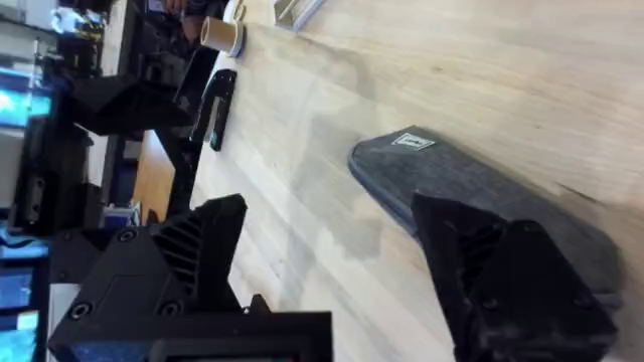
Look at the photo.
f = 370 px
1. Looking at this photo, what's the depth of the surface at <485, 147>?
That's 32.6 centimetres.
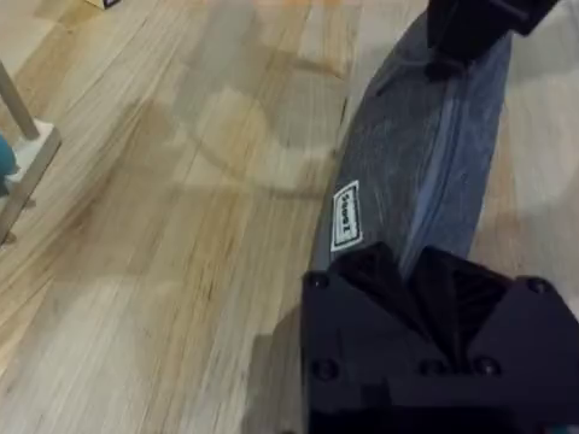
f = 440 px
2. Looking at this photo, what's the depth of the bag seen at <430, 169>?
That's 20.9 centimetres.
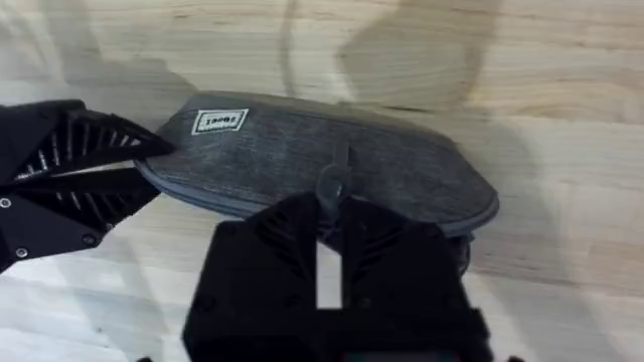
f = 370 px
3. Looking at this photo, what's the depth of the bag seen at <404, 165>?
That's 22.3 centimetres.
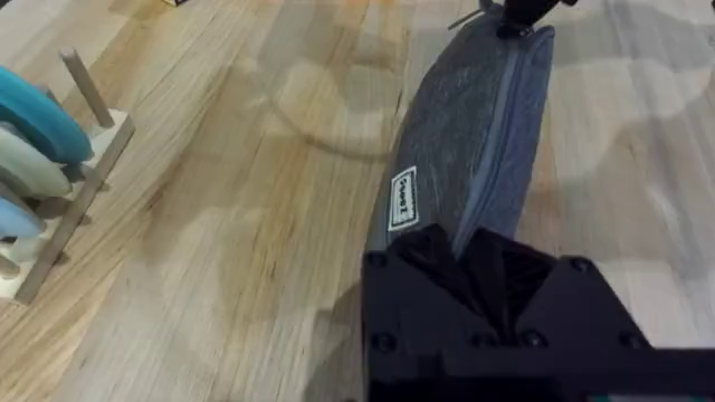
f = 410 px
4. Looking at this photo, what's the depth of the surface at <60, 347>?
That's 20.4 centimetres.
